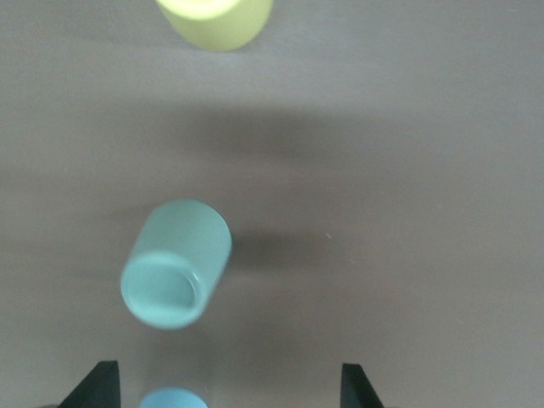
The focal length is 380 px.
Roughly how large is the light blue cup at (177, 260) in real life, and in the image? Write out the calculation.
True size ≈ 10.3 cm
Edges: (146, 323), (205, 204)
Size in the image = √((205 - 146)² + (323 - 204)²) = 133 px
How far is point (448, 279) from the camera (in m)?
0.328
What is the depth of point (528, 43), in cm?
25.7
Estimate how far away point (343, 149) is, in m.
0.286
